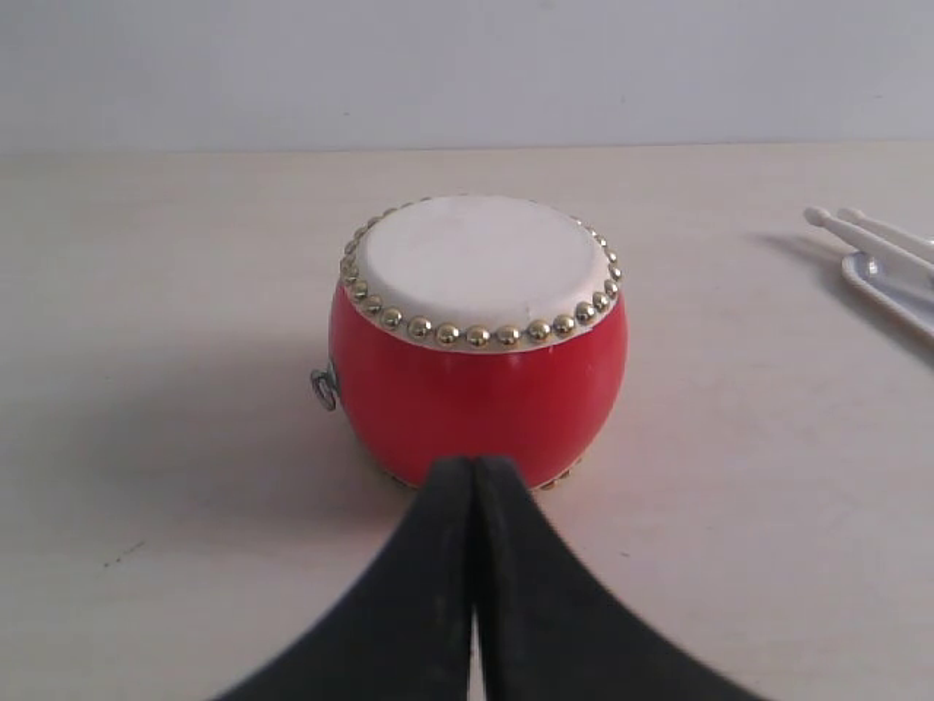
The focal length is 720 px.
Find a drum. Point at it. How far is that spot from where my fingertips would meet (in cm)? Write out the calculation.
Where the fingertips would meet: at (474, 509), depth ≈ 12.0 cm
Drum: at (480, 351), depth ≈ 27.4 cm
Ahead = object depth - fingertip depth = 27.4 - 12.0 = 15.4 cm
Right of the fingertips ≈ 0.5 cm
Down from the fingertips ≈ -1.9 cm
Distance = sqrt(ahead^2 + right^2 + down^2) = sqrt(15.4^2 + 0.5^2 + (-1.9)^2) = 15.5 cm
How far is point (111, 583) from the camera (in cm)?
29.9
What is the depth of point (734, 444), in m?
0.372
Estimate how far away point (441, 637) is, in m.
0.068
